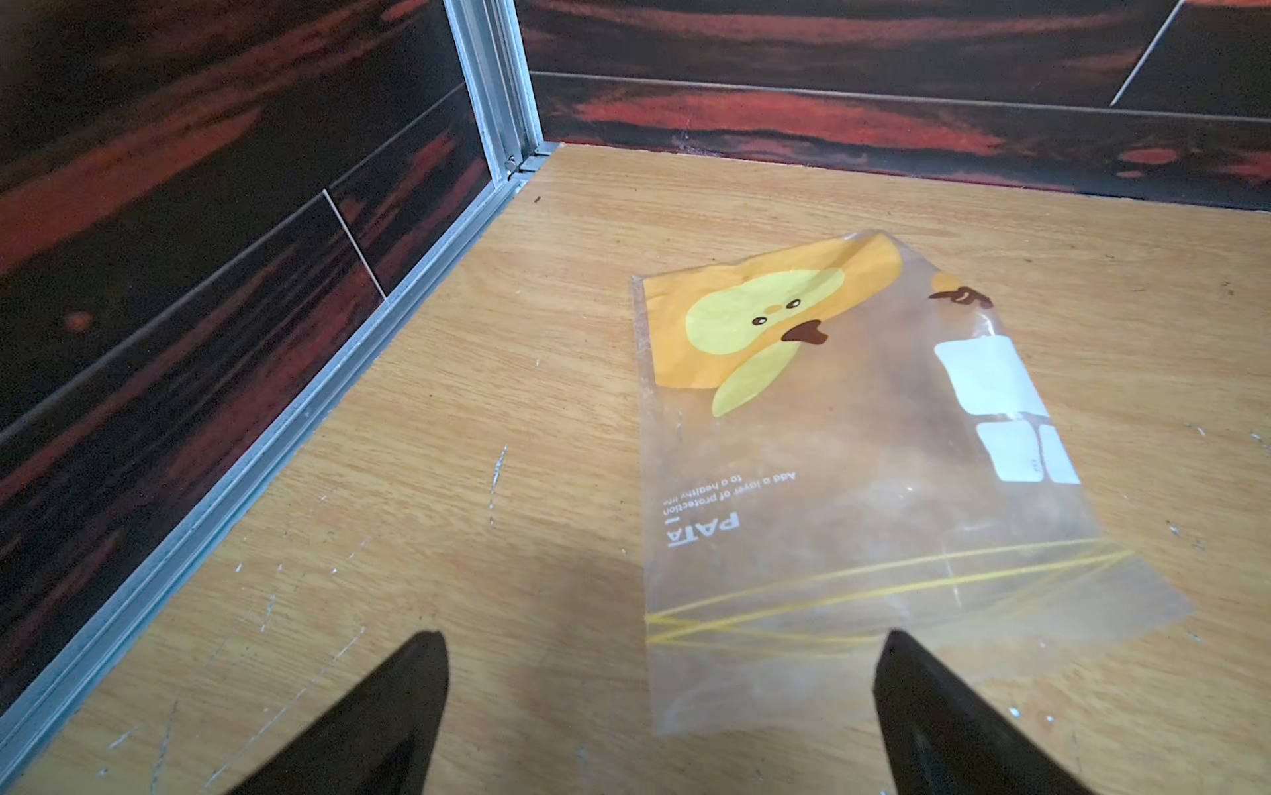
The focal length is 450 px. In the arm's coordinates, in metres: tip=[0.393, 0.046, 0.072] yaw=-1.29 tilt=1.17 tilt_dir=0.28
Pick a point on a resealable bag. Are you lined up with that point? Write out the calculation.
Resealable bag: at (862, 487)
Going straight down, the gripper lands at: (652, 705)
Error right in the image ~ 0.088 m
Error up in the image ~ 0.069 m
Image right, in the arm's axes = (cos(yaw), sin(yaw)) = (cos(-1.29), sin(-1.29)) = (0.277, -0.961)
Image up, in the arm's axes = (-sin(yaw), cos(yaw)) = (0.961, 0.277)
Move = error right * image right + error up * image up = 0.088 * (0.277, -0.961) + 0.069 * (0.961, 0.277) = (0.091, -0.065) m
New position = tip + move = (0.393, 0.046) + (0.091, -0.065) = (0.484, -0.019) m
Distance to move = sqrt(0.091**2 + (-0.065)**2) = 0.112 m
Lined up (within 0.02 m)? 0.112 >= 0.02, so no
